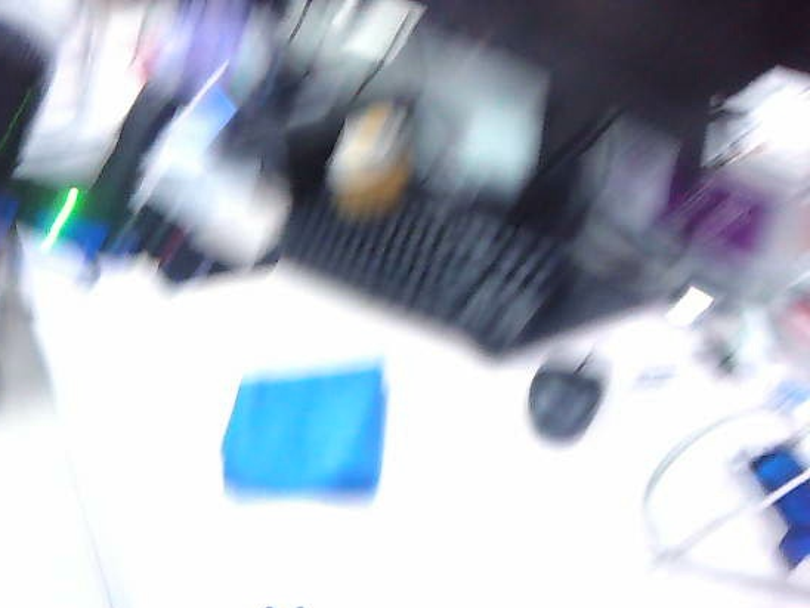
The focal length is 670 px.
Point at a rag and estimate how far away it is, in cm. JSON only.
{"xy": [305, 429], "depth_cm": 60.3}
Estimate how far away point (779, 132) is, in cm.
61.6
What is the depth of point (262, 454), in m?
0.589
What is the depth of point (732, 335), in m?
0.635
